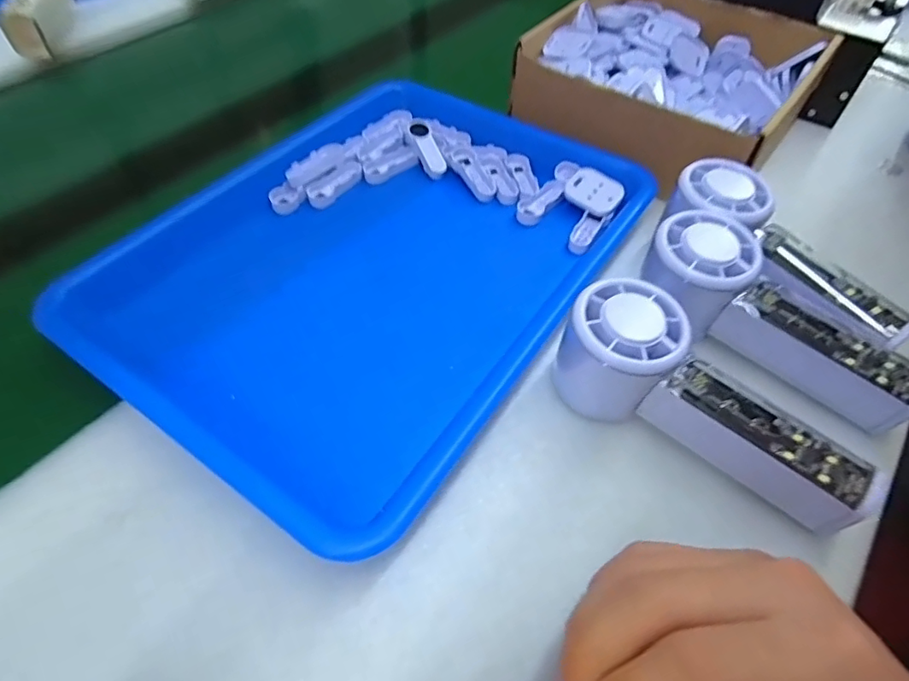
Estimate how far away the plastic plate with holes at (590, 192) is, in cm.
38.9
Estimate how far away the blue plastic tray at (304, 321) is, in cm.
35.5
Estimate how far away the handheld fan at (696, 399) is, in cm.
27.0
